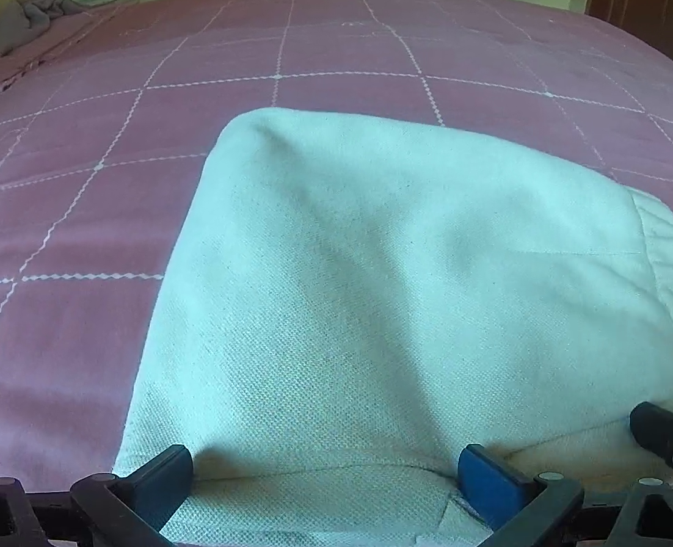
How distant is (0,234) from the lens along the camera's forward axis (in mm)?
280

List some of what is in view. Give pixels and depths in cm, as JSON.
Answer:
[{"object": "bed", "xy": [22, 238], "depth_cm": 27.3}, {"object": "crumpled grey cloth", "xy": [17, 19], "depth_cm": 78.4}]

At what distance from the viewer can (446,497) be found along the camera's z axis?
0.14 metres

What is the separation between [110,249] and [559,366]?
25.3 cm

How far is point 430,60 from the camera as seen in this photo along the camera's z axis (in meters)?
0.47

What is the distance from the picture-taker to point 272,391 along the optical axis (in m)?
0.16

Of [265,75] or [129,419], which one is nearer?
[129,419]

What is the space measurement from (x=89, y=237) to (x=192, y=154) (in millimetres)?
110

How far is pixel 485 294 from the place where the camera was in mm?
204

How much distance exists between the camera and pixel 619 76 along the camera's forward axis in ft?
1.75

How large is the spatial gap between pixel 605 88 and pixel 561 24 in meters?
0.53

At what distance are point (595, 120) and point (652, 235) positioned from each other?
0.783 ft

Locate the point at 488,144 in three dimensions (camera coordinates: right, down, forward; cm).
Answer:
(9.7, -8.5, 27.5)

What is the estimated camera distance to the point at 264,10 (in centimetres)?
76.9

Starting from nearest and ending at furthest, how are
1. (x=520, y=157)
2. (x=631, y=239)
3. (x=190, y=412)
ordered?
1. (x=190, y=412)
2. (x=631, y=239)
3. (x=520, y=157)

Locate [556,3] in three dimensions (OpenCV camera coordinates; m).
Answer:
(0.899, -1.168, 1.502)

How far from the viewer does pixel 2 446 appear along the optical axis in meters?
0.16

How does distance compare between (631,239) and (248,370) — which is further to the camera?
(631,239)
